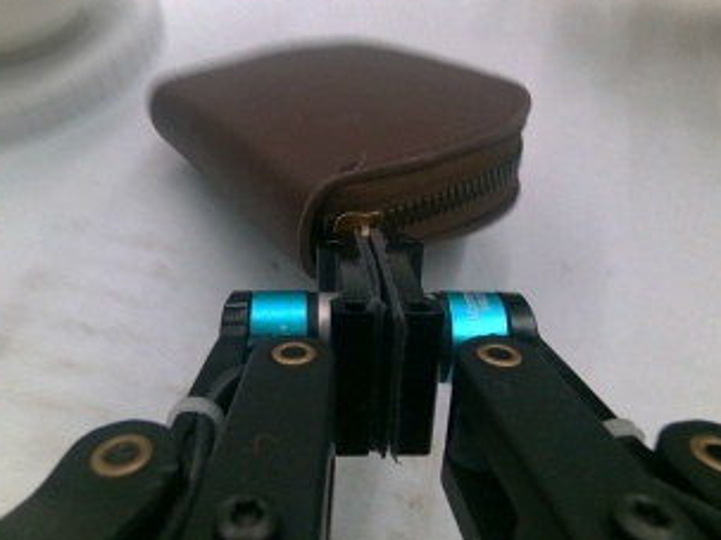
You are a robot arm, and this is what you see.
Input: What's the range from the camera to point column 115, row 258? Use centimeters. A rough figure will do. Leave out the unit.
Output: 15
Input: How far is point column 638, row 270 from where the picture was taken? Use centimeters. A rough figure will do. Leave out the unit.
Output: 18
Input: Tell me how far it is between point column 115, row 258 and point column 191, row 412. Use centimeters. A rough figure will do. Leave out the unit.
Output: 11
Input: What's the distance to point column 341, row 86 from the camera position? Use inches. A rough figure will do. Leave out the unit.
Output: 6
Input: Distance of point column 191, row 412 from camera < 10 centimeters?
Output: Yes
